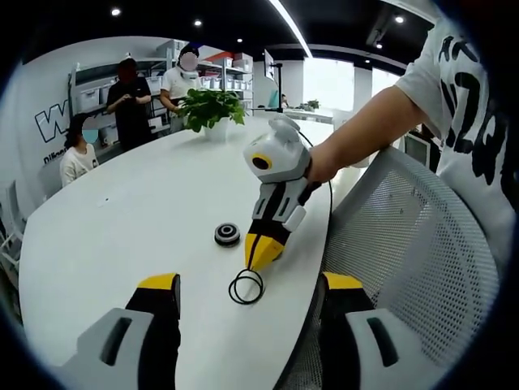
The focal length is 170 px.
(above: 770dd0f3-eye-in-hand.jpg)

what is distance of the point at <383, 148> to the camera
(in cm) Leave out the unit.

24.1

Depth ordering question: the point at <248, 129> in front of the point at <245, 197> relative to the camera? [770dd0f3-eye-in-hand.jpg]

No.

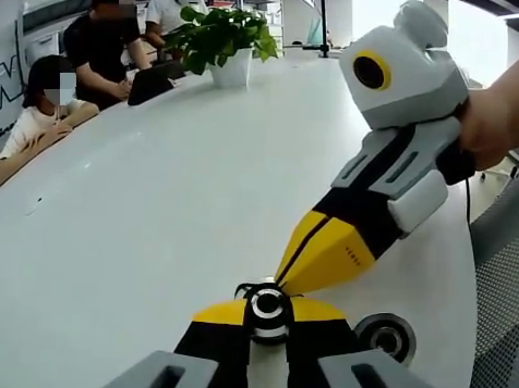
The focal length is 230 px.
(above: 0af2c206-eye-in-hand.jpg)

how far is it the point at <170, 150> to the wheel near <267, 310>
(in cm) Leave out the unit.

30.7

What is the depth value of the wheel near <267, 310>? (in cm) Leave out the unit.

12.0

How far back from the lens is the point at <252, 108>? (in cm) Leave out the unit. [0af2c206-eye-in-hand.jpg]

48.1

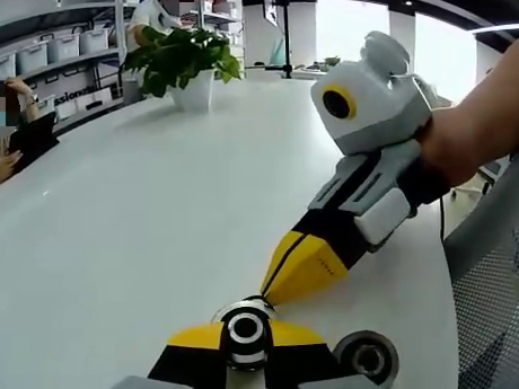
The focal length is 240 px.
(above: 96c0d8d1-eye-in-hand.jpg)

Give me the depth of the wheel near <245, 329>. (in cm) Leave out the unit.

11.7

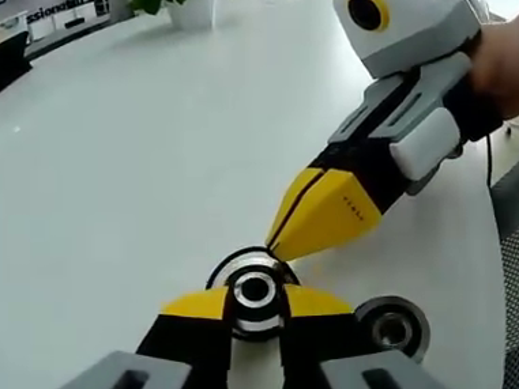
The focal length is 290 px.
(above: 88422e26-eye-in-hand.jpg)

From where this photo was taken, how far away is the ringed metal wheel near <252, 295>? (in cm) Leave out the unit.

12.9

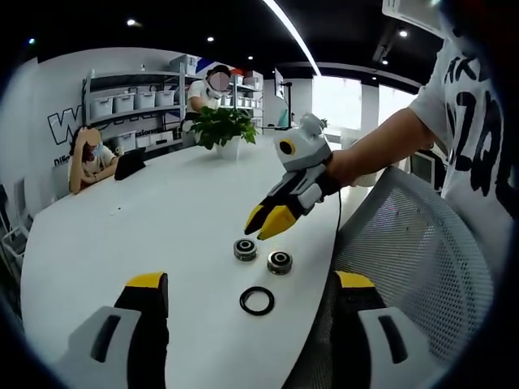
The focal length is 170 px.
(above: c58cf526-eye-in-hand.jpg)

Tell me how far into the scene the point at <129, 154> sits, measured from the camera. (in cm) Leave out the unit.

71.3

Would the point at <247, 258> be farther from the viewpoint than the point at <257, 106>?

No.

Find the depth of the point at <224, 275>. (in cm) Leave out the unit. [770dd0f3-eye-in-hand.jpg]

22.7

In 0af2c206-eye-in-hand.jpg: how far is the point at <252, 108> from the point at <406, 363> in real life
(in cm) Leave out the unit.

49.8

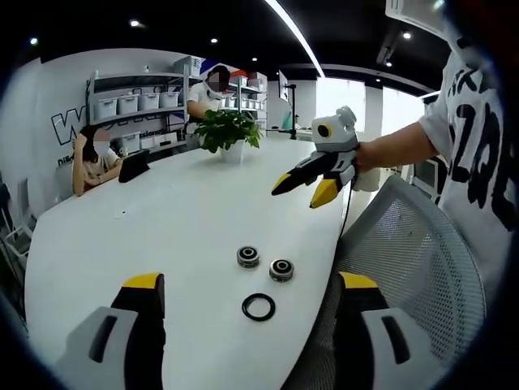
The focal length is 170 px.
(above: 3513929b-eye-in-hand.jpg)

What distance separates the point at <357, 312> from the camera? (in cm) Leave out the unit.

5.9

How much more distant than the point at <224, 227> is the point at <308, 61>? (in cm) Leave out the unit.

319.1

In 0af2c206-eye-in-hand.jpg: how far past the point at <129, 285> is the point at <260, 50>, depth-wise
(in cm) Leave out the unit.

45.2

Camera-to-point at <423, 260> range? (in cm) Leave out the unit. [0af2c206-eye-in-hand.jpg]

14.8

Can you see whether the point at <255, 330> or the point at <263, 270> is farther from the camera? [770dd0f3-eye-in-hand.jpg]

point at <263, 270>

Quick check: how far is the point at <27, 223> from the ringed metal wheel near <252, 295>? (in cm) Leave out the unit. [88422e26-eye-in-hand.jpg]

20.9

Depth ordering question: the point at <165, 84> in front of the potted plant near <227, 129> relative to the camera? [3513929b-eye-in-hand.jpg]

No.

